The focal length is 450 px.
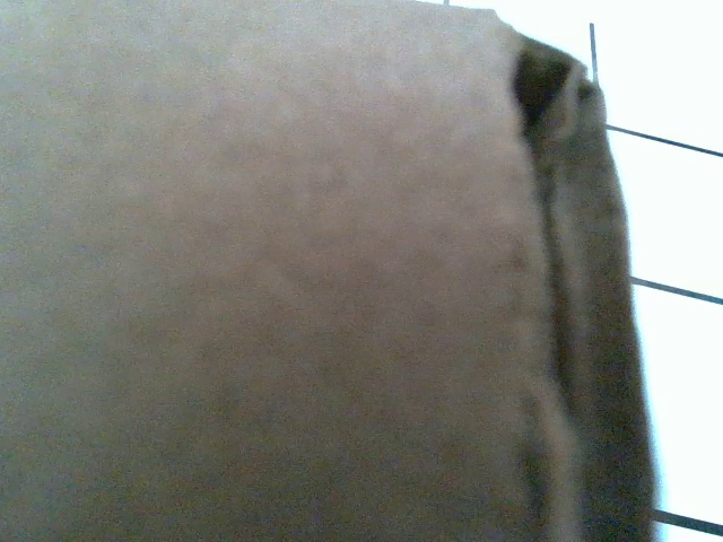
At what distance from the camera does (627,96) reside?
27.0 centimetres

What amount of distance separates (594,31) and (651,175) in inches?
4.79

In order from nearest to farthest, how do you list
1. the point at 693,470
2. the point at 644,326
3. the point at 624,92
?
the point at 693,470
the point at 644,326
the point at 624,92

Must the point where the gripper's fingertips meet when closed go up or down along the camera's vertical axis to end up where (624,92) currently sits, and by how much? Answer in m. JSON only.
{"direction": "up", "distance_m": 0.147}

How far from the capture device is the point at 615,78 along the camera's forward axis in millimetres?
276

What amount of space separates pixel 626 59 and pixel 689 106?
49mm

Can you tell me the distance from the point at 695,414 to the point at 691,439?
0.44 inches

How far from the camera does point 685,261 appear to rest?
0.219m

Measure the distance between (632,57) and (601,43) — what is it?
2.1 cm

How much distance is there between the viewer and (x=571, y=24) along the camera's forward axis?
0.296 meters

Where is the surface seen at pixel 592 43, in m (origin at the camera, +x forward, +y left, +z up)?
(0.290, -0.152, 0.152)

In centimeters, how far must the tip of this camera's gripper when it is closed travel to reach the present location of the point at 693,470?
15.7

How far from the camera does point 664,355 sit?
0.195m

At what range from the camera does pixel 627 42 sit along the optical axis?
11.62 inches

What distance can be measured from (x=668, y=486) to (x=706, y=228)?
0.137 meters

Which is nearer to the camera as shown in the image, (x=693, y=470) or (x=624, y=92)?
(x=693, y=470)

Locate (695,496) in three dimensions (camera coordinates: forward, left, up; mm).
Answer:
(169, -128, -84)

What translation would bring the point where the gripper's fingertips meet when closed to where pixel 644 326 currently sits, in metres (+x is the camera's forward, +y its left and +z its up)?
(0.107, -0.126, 0.011)

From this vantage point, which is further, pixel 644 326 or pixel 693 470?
pixel 644 326

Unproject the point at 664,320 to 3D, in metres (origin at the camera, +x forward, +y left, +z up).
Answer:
(0.203, -0.139, -0.020)

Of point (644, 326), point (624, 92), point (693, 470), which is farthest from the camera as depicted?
point (624, 92)

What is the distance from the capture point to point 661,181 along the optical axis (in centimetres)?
24.2

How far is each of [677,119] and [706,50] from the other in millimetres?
83

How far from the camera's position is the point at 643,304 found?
0.205 m

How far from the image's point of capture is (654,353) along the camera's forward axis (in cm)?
19.4

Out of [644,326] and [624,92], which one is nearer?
[644,326]
